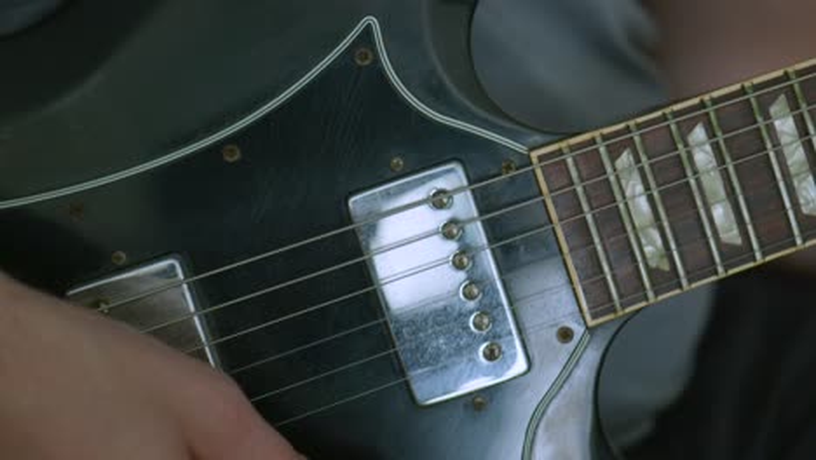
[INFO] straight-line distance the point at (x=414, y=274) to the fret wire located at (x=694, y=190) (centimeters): 9
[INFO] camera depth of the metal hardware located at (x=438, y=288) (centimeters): 48
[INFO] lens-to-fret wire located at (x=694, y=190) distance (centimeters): 49
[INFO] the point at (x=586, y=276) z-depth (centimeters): 48
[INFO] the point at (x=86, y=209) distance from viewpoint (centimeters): 46
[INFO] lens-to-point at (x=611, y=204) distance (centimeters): 48
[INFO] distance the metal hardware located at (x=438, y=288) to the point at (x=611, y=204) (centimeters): 6
